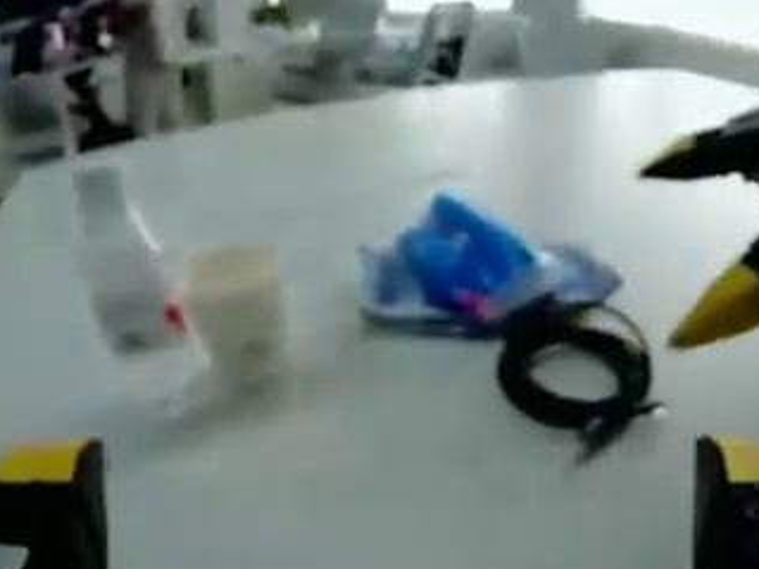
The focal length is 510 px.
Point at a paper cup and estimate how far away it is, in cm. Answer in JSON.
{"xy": [236, 310], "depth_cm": 30.2}
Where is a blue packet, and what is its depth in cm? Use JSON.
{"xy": [465, 267], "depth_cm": 40.6}
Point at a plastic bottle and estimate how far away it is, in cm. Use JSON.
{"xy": [122, 263], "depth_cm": 25.6}
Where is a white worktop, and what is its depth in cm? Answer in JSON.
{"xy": [398, 529], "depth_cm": 23.2}
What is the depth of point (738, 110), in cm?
115.7
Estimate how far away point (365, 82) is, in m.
2.825
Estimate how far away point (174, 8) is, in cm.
242.1
